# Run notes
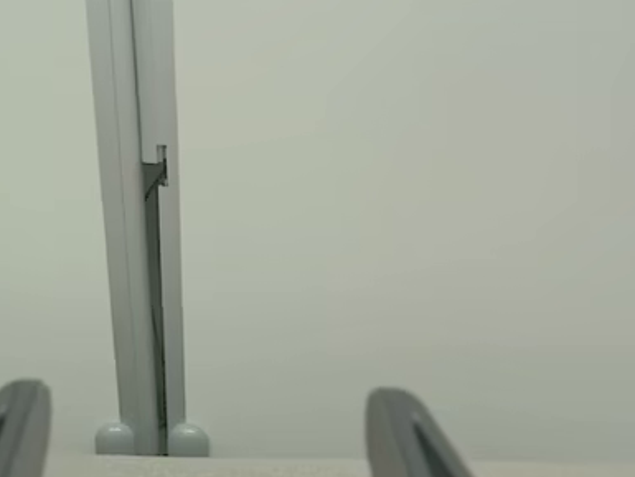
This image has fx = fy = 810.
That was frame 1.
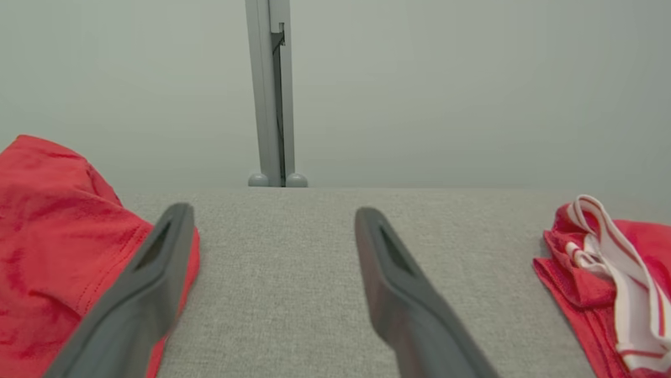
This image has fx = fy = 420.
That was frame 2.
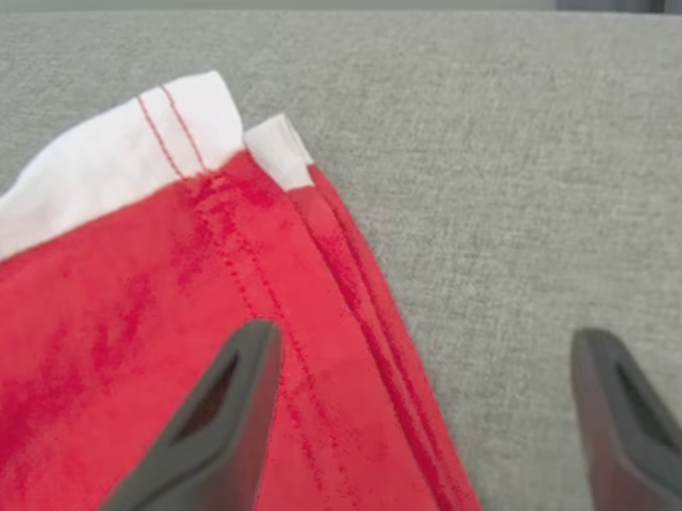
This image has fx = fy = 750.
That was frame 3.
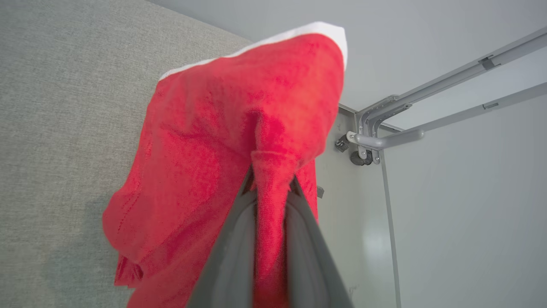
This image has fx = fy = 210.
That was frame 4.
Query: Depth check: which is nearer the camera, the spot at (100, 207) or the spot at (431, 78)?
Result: the spot at (100, 207)
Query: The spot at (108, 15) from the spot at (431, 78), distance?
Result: 94.0 centimeters
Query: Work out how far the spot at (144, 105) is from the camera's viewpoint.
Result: 19.5 centimeters
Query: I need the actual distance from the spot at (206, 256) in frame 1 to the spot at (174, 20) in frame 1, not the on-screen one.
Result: 18.9 centimeters
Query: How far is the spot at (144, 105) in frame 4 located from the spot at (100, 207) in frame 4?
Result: 9.5 centimeters
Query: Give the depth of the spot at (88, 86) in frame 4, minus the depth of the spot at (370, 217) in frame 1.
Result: -51.5 centimeters
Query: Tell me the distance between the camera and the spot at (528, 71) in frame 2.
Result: 65.4 centimeters
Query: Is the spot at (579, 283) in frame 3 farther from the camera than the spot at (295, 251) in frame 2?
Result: no
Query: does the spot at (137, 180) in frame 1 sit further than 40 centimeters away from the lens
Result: yes
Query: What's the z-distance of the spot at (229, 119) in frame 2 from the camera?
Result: 69.7 centimeters
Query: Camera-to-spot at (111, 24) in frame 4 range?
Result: 20.3 centimeters
